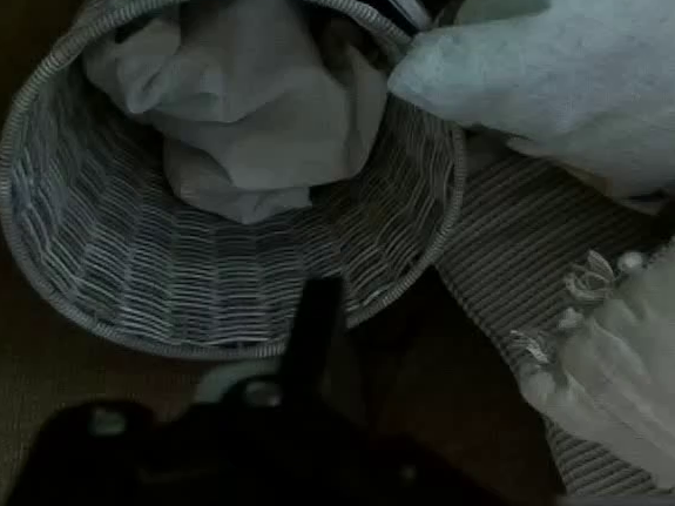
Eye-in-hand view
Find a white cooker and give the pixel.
can't see any white cooker
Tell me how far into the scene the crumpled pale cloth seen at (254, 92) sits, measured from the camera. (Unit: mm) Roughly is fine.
approximately 612 millimetres
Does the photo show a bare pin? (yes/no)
no
